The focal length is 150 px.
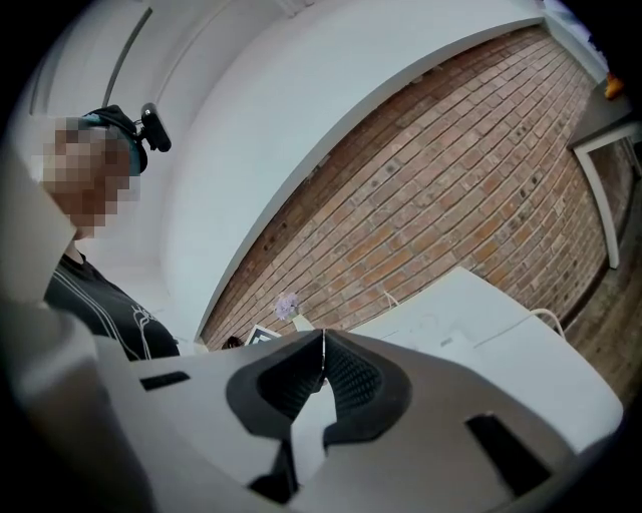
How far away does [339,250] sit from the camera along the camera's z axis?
66.8cm

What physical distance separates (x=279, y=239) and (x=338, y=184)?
424 millimetres

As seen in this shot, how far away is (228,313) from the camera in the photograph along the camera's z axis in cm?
122.4

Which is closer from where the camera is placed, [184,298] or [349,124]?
[349,124]

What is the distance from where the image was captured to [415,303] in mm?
489

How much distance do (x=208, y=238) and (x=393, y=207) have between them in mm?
1138

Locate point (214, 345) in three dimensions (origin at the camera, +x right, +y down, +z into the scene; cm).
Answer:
(-147.9, 121.0, 163.2)

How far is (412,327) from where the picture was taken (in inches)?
14.91

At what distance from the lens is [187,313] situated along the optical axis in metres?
1.526

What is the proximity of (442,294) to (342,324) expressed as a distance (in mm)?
474

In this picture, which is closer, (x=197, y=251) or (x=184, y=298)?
(x=197, y=251)

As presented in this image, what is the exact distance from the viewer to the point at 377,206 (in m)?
0.570

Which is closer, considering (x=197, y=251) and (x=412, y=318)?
(x=412, y=318)

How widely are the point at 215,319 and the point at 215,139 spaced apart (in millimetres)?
1705

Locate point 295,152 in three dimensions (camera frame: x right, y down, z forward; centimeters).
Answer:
(-10.9, -41.5, 53.3)

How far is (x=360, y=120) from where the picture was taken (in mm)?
492

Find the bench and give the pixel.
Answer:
(483, 300)

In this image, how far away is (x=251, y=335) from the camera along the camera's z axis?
0.874ft
